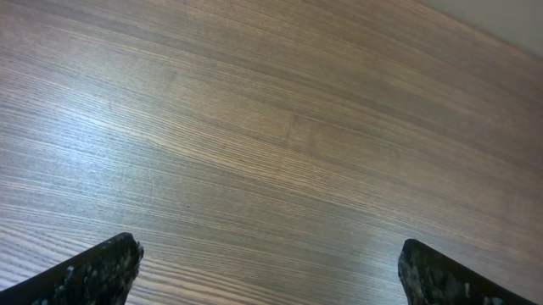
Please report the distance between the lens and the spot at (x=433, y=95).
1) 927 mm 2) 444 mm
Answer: 2)
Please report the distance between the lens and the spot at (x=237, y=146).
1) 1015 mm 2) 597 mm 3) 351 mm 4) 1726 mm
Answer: 3)
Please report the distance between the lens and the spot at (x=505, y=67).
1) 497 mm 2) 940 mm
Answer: 1)
